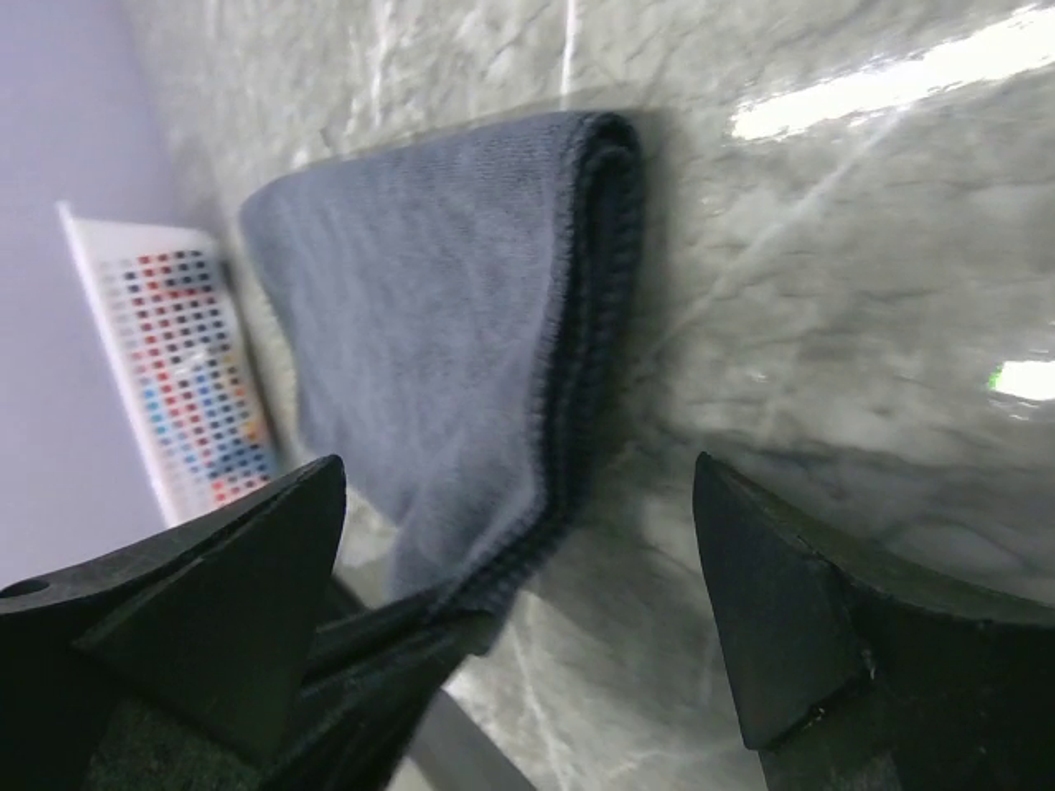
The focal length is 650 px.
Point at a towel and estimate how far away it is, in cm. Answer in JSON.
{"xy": [445, 276], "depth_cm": 20.6}
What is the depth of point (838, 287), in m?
0.111
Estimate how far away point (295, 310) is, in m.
0.340
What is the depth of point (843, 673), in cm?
7.5
